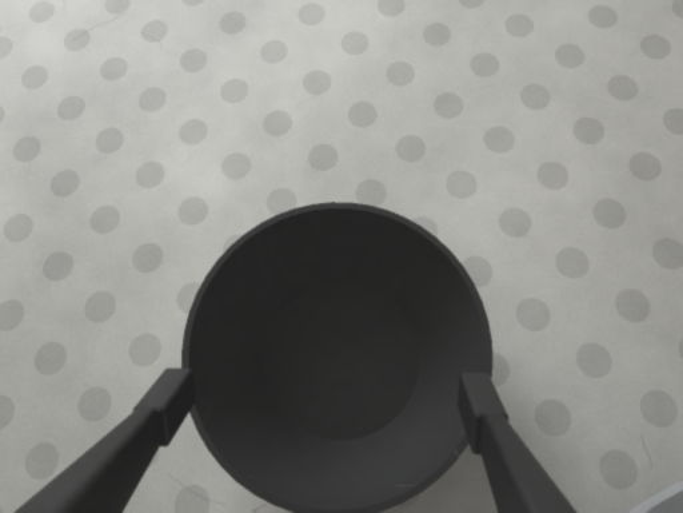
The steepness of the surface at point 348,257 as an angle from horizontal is 58 deg.
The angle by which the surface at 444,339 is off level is 59 deg.
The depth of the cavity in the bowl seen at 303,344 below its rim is 31 mm.
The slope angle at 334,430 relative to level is 0 deg.
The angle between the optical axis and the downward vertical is 17 deg.
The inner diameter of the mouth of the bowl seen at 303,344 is 84 mm.
